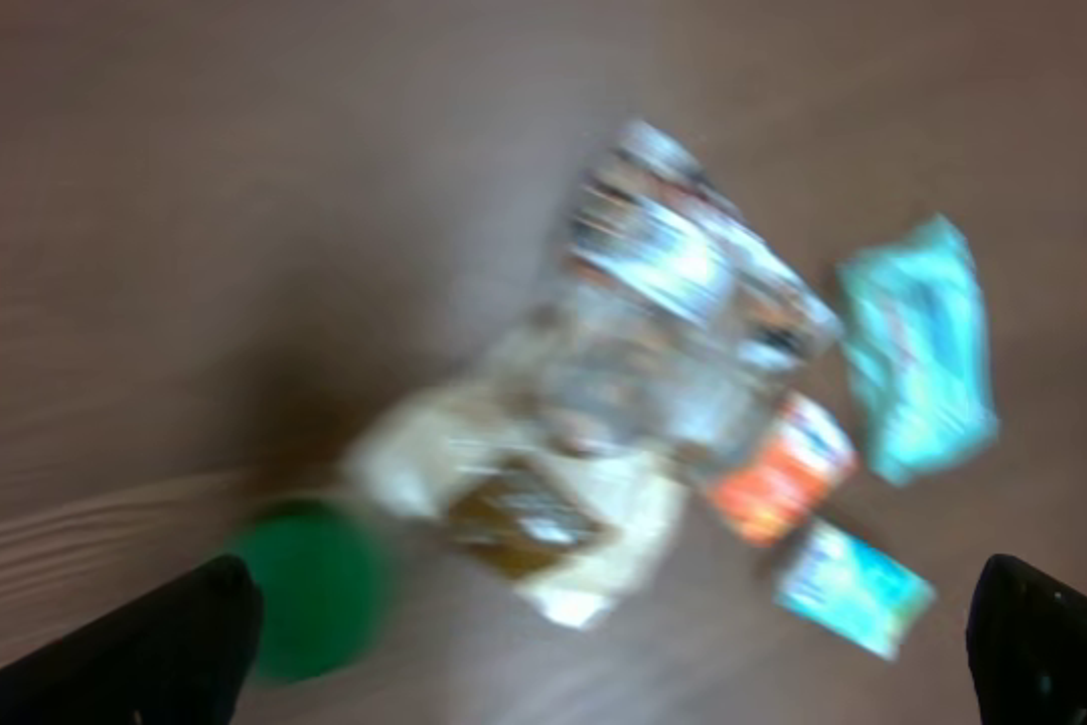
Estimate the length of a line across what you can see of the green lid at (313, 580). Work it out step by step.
Real span ~ 6.4 cm
Opposite edges: (297, 501), (332, 666)
Apparent span = sqrt((332 - 297)**2 + (666 - 501)**2) = 169 px
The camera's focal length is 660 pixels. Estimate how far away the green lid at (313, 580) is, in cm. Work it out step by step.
Depth = focal length * real span / apparent span = 660 * 6.4 / 169 = 25.0 cm
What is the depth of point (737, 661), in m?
0.380
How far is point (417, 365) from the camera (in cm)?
32.4
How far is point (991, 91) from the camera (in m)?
0.368
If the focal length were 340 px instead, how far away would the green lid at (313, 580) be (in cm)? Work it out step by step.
Depth = focal length * real span / apparent span = 340 * 6.4 / 169 = 12.9 cm
